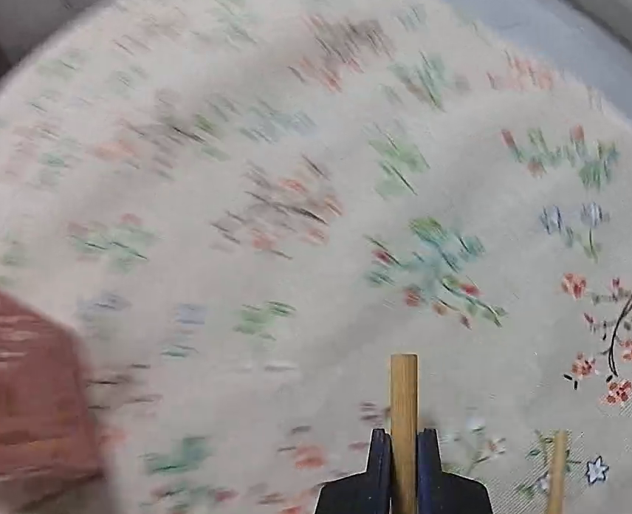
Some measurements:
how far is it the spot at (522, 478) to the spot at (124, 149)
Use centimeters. Approx. 23.7 cm.
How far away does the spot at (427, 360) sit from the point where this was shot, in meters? Approx. 0.151 m.
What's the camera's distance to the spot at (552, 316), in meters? Approx. 0.149 m.
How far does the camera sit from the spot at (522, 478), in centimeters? Approx. 12.6 cm.
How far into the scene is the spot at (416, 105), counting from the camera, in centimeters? Approx. 20.6 cm.
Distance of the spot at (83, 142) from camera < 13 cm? No.
